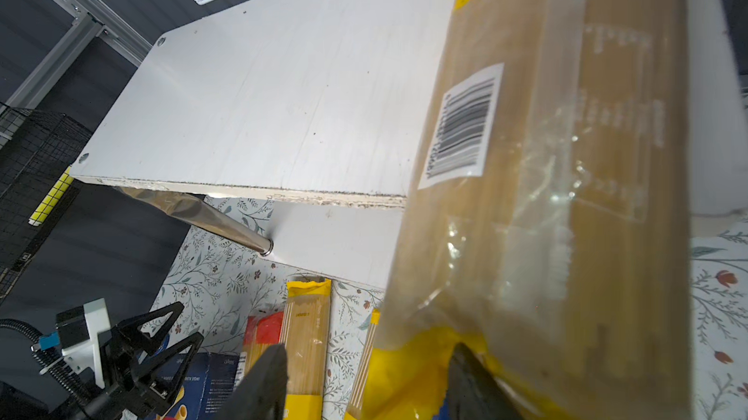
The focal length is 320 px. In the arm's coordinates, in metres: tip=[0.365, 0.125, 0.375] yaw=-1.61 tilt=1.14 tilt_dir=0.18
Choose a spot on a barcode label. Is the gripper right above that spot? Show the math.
Barcode label: pixel (457, 150)
Spot straight below the gripper: (363, 361)
Error right in the image: about 0.040 m
Error up in the image: about 0.047 m
Image right, in the arm's axes = (cos(yaw), sin(yaw)) = (cos(-1.61), sin(-1.61)) = (-0.039, -0.999)
Image up, in the arm's axes = (-sin(yaw), cos(yaw)) = (0.999, -0.039)
Move = error right * image right + error up * image up = 0.040 * (-0.039, -0.999) + 0.047 * (0.999, -0.039) = (0.045, -0.042) m
Target = tip + move = (0.365, 0.125) + (0.045, -0.042) = (0.410, 0.083) m
Distance to move = sqrt(0.045^2 + (-0.042)^2) = 0.062 m
Lined up (within 0.02 m)? 0.062 >= 0.02, so no
